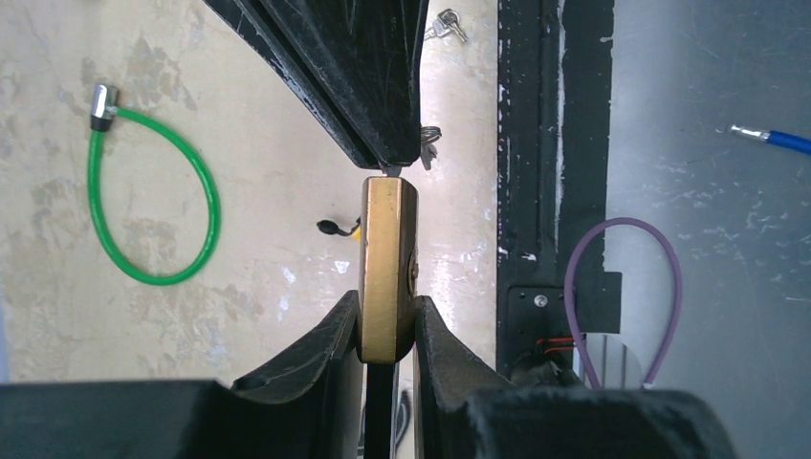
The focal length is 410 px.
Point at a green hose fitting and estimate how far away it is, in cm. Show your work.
Position in the image: (102, 110)
Endpoints: (153, 120), (153, 284)
Apparent size = 284 - 120 = 164 px
Actual size: about 20.8 cm
Depth = focal length * actual size / apparent size = 410 * 20.8 / 164 = 52.0 cm
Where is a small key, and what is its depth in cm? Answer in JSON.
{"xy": [451, 23], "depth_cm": 43.4}
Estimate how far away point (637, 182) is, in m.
0.414
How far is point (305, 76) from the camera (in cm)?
10.6
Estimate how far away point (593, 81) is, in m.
0.412
